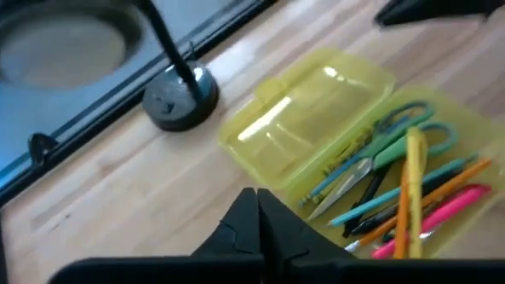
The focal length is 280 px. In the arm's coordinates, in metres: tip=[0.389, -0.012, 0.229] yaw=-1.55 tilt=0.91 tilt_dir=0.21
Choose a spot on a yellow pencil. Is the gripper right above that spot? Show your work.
Yellow pencil: at (416, 143)
Spot straight below the gripper: (293, 278)
Offset right in the image ≈ 0.148 m
Offset up in the image ≈ 0.123 m
Image right, in the arm's axes = (cos(yaw), sin(yaw)) = (cos(-1.55), sin(-1.55)) = (0.021, -1.000)
Image up, in the arm's axes = (-sin(yaw), cos(yaw)) = (1.000, 0.021)
Move = offset right × image right + offset up × image up = 0.148 × (0.021, -1.000) + 0.123 × (1.000, 0.021) = (0.126, -0.145) m
New position = tip + move = (0.389, -0.012) + (0.126, -0.145) = (0.515, -0.157) m
Length of the move = √(0.126² + (-0.145)²) = 0.192 m
Lined up (within 0.02 m)? 0.192 ≥ 0.02, so no
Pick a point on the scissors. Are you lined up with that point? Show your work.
Scissors: at (387, 148)
Spot straight below the gripper: (293, 278)
Offset right in the image ≈ 0.121 m
Offset up in the image ≈ 0.128 m
Image right, in the arm's axes = (cos(yaw), sin(yaw)) = (cos(-1.55), sin(-1.55)) = (0.021, -1.000)
Image up, in the arm's axes = (-sin(yaw), cos(yaw)) = (1.000, 0.021)
Move = offset right × image right + offset up × image up = 0.121 × (0.021, -1.000) + 0.128 × (1.000, 0.021) = (0.131, -0.118) m
New position = tip + move = (0.389, -0.012) + (0.131, -0.118) = (0.520, -0.130) m
Length of the move = √(0.131² + (-0.118)²) = 0.176 m
Lined up (within 0.02 m)? 0.176 ≥ 0.02, so no
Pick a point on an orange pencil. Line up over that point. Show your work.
Orange pencil: at (404, 196)
Spot straight below the gripper: (293, 278)
Offset right in the image ≈ 0.122 m
Offset up in the image ≈ 0.069 m
Image right, in the arm's axes = (cos(yaw), sin(yaw)) = (cos(-1.55), sin(-1.55)) = (0.021, -1.000)
Image up, in the arm's axes = (-sin(yaw), cos(yaw)) = (1.000, 0.021)
Move = offset right × image right + offset up × image up = 0.122 × (0.021, -1.000) + 0.069 × (1.000, 0.021) = (0.072, -0.121) m
New position = tip + move = (0.389, -0.012) + (0.072, -0.121) = (0.461, -0.133) m
Length of the move = √(0.072² + (-0.121)²) = 0.141 m
Lined up already (within 0.02 m)? 0.141 ≥ 0.02, so no
